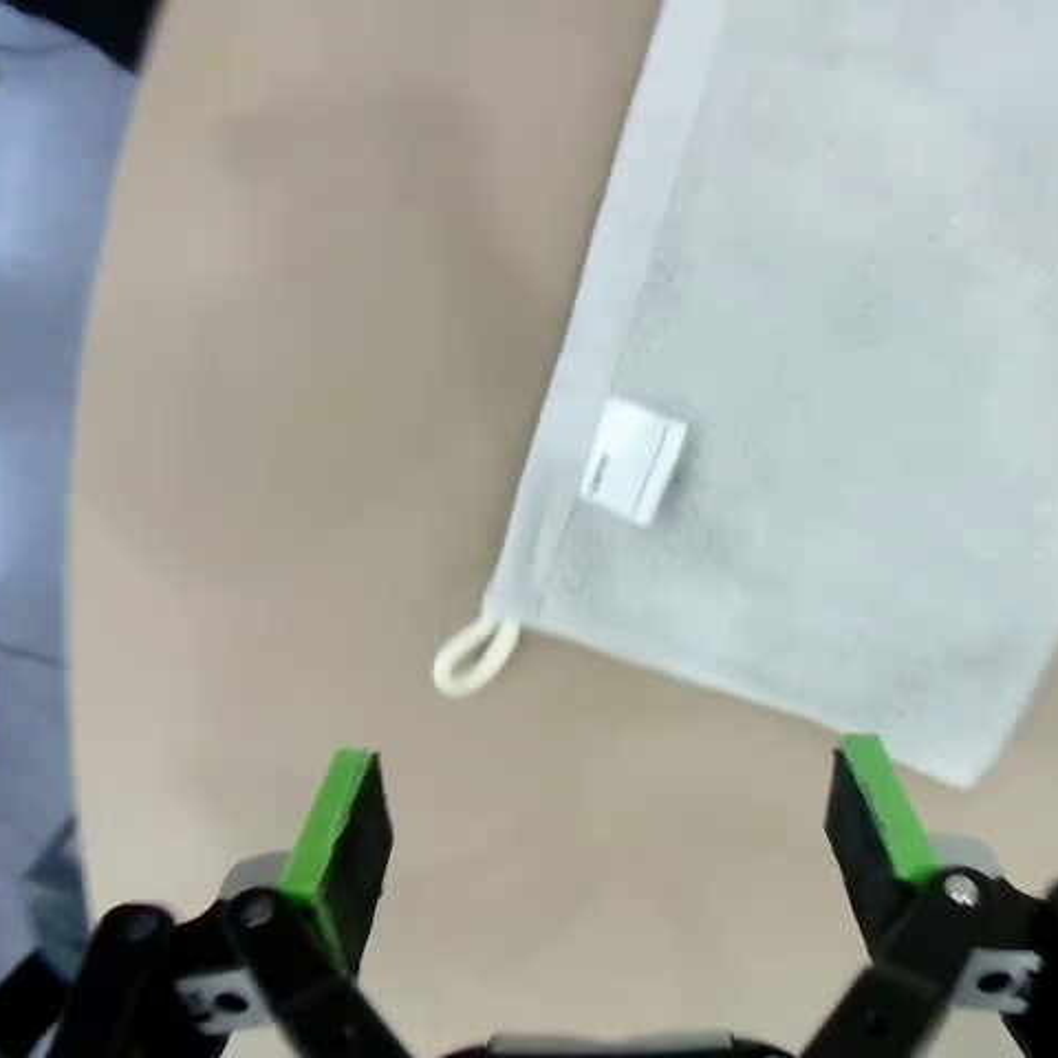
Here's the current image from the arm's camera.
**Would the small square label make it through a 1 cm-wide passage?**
no

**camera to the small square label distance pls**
The small square label has a depth from the camera of 23.5 cm.

